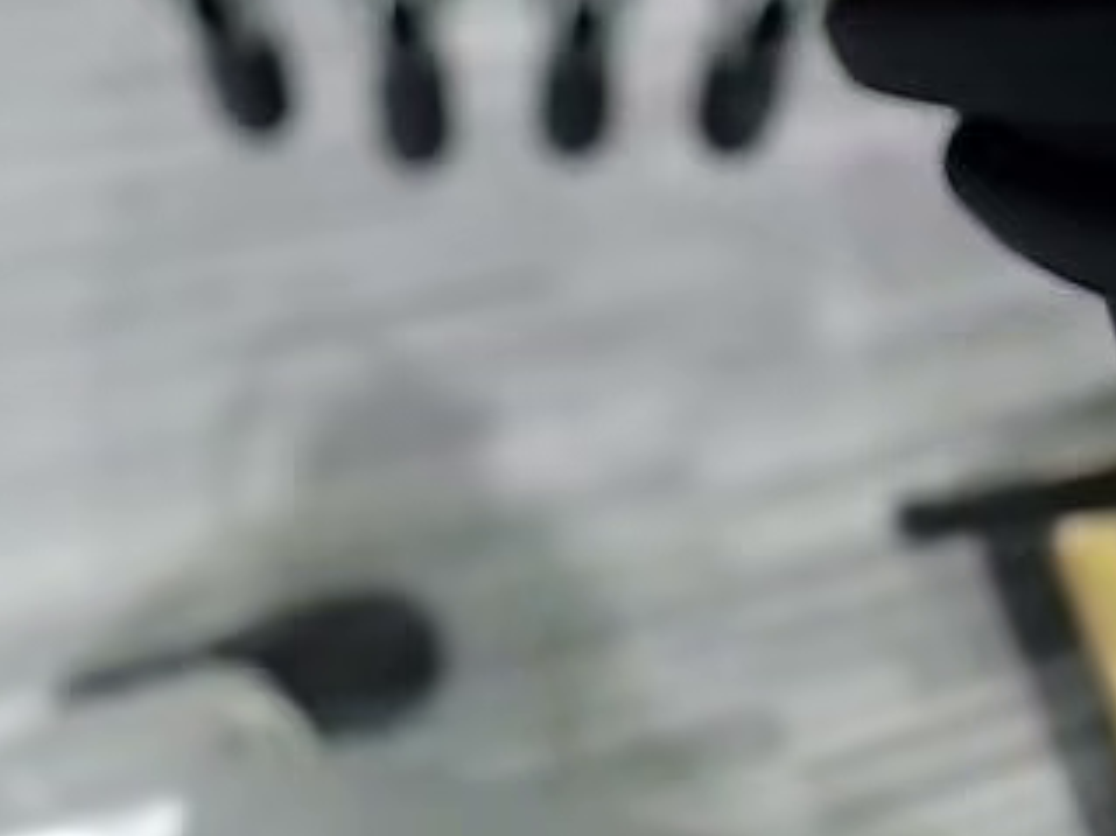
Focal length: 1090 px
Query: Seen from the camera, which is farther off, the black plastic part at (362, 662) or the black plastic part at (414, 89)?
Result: black plastic part at (362, 662)
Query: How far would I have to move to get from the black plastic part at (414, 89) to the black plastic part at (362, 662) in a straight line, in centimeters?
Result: 44.0
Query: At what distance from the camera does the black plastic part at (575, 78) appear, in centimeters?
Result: 17.7
